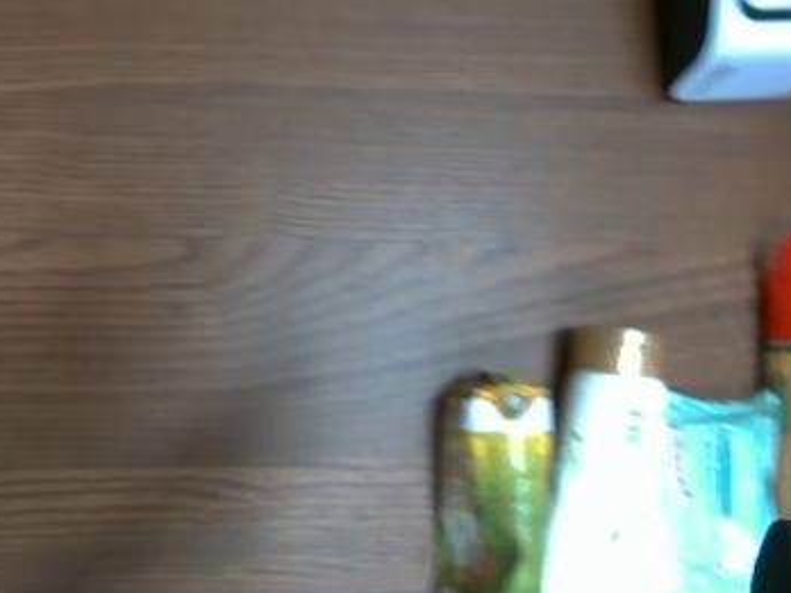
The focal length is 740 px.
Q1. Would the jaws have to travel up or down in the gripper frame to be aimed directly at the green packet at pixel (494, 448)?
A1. down

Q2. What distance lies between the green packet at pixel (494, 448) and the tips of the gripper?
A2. approx 28.1 cm

